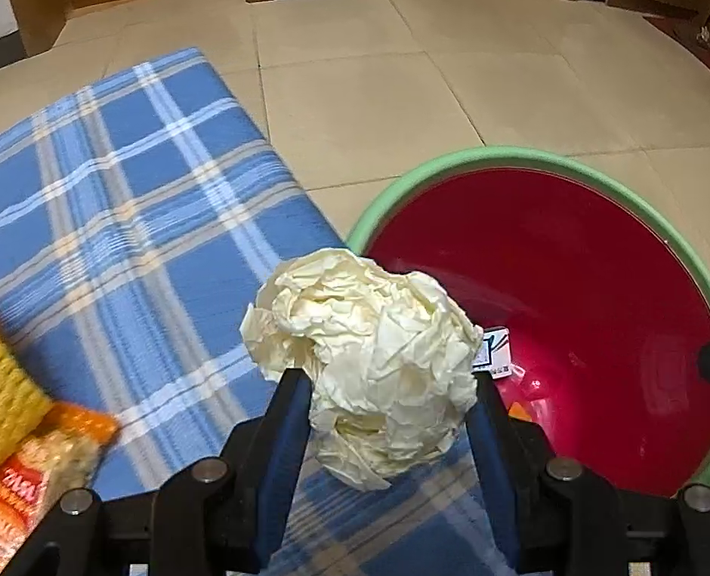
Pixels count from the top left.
Prompt: Which has more distance from the camera: the surface at x=307, y=167 or the surface at x=260, y=446?
Response: The surface at x=307, y=167.

Prompt: How much distance separates the camera from the surface at x=387, y=218?
Response: 25.6 centimeters.

Prompt: Estimate how far from the lens the surface at x=509, y=76 is.
Response: 121.3 centimeters.

Prompt: What's the depth to the surface at x=618, y=121?
Response: 113.9 centimeters.

